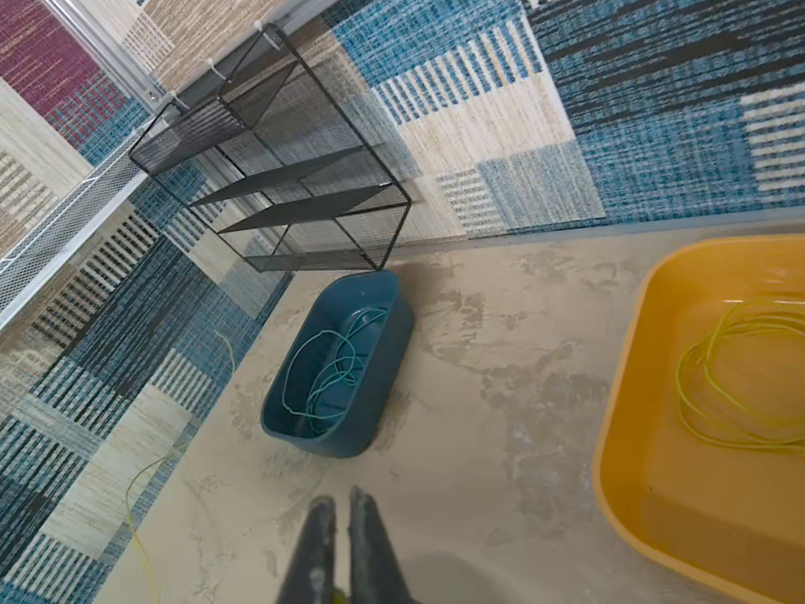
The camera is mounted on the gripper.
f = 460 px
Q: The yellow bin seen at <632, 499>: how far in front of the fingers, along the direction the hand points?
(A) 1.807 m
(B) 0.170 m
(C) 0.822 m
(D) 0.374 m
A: B
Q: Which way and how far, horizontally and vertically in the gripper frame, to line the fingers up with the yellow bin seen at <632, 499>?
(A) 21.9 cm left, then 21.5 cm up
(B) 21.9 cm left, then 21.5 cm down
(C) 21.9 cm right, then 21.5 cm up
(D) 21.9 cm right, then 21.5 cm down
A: D
